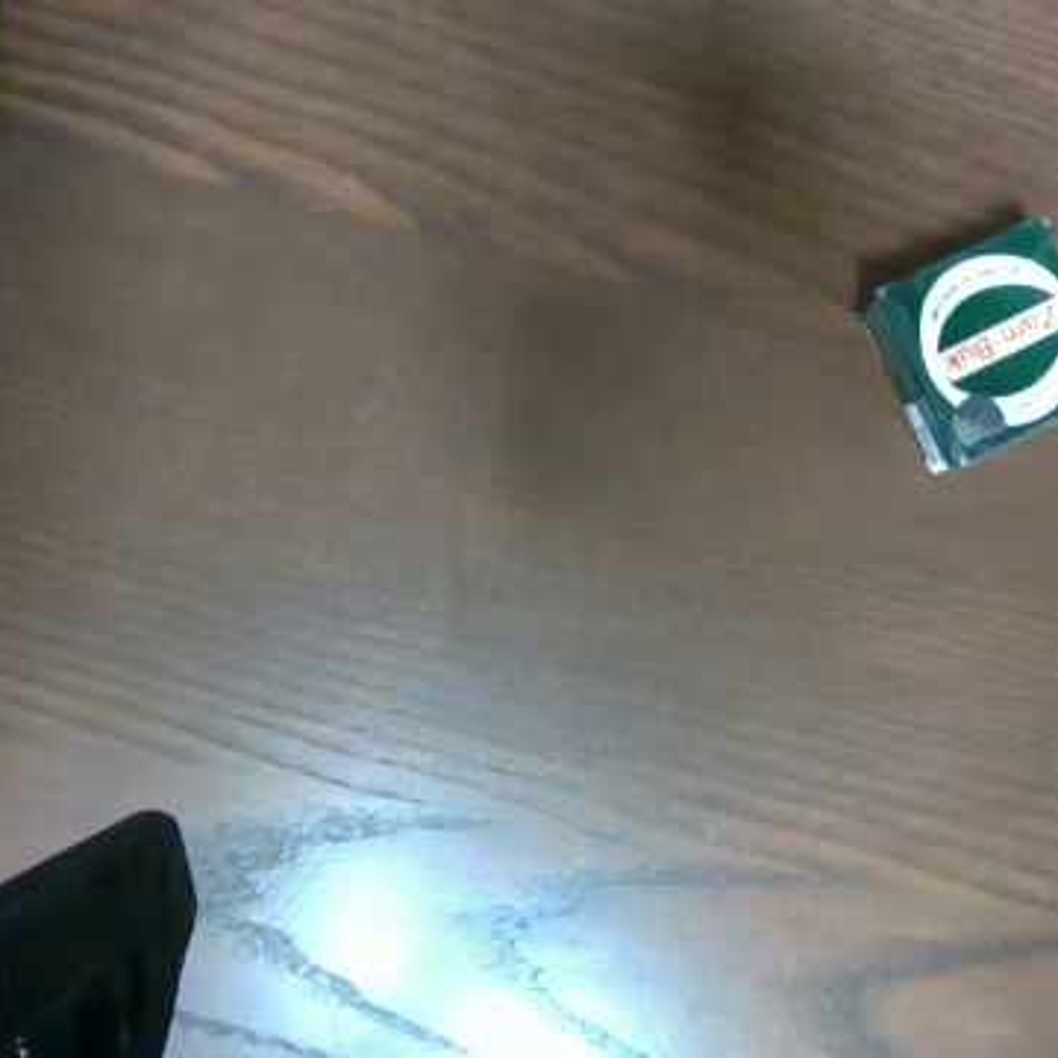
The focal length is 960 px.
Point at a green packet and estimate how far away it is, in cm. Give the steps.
Position in the image: (980, 327)
Edges: (949, 261), (1030, 430)
Span in the image = sqrt((1030 - 949)^2 + (430 - 261)^2) = 187 px
Real span: about 6.0 cm
Distance = focal length * real span / span in the image = 960 * 6.0 / 187 = 30.8 cm
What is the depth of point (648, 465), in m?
0.315
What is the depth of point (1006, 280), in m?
0.307
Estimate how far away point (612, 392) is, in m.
0.315
